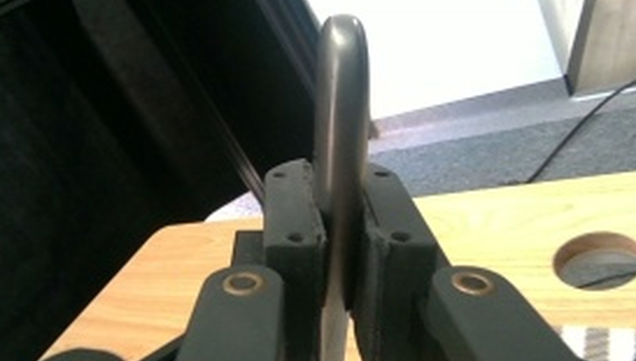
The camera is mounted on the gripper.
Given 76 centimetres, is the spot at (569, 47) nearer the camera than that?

no

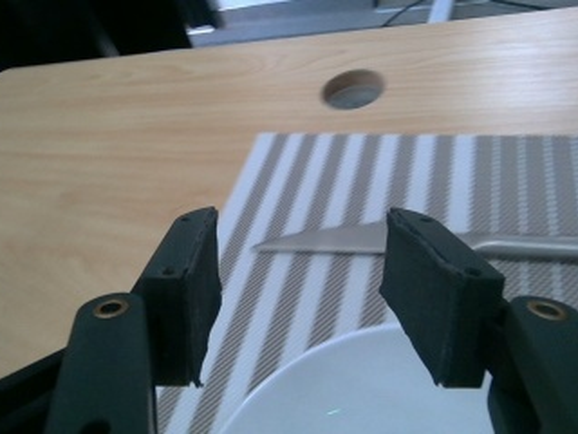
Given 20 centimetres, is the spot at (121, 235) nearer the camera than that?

no

